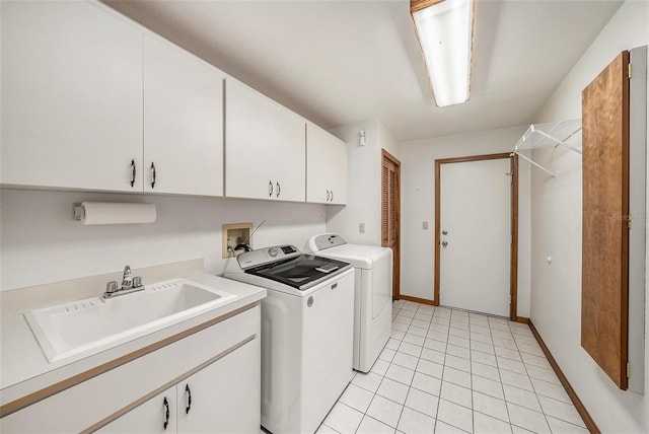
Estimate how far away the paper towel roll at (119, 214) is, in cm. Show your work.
Edges: (73, 213), (156, 213)
Real size ≈ 40.0 cm
Apparent size = 156 - 73 = 83 px
Focal length ≈ 240 px
Distance = focal length × real size / apparent size = 240 × 40.0 / 83 = 115.7 cm
